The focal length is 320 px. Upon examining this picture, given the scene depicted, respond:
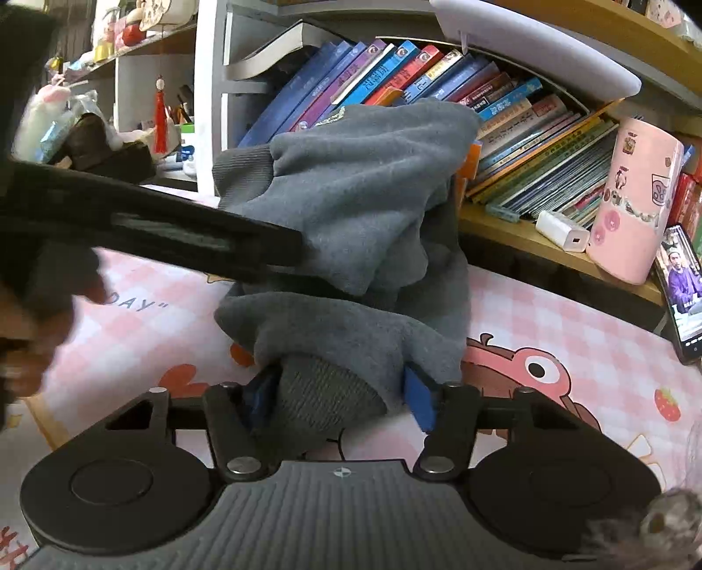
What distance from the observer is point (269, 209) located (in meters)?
0.184

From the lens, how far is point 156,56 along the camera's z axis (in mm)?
581

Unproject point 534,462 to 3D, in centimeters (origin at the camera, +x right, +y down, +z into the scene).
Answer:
(3.9, 3.4, 5.0)

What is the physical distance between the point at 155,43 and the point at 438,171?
2.289ft

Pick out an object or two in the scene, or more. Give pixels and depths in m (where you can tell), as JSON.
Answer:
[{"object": "grey garment", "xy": [364, 211], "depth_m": 0.179}, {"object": "pink cup", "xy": [632, 197]}, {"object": "pink checked counter", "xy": [549, 316], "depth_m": 0.254}]

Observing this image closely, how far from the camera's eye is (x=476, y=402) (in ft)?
0.263

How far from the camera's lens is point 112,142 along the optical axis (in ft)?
1.544

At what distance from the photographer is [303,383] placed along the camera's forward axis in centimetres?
12.7

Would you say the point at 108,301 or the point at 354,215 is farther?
the point at 108,301

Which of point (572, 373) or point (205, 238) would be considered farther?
point (572, 373)

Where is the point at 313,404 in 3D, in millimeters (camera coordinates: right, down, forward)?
(-11, 45, 126)

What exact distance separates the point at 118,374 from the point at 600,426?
31.2 centimetres

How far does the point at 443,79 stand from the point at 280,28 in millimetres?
355

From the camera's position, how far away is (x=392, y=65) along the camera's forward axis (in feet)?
1.109

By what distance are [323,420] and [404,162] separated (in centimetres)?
14.9

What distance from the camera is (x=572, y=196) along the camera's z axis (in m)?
0.306

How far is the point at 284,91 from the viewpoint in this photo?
0.420 metres

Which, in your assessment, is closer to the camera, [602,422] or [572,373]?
[602,422]
